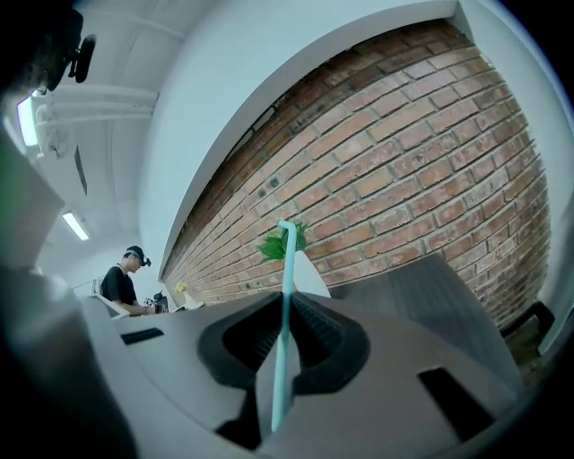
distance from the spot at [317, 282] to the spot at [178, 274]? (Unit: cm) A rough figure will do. I get 209 cm.
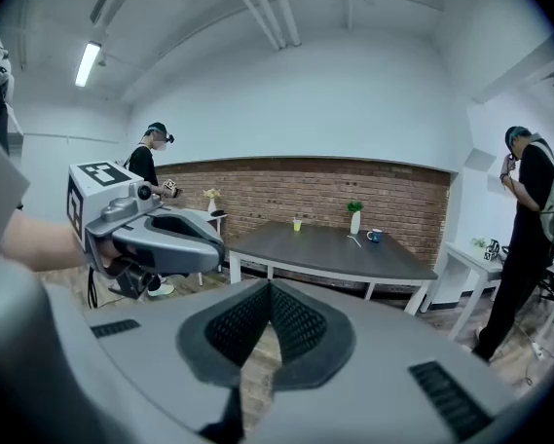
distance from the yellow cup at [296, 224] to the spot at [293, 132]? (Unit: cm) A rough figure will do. I get 86 cm.
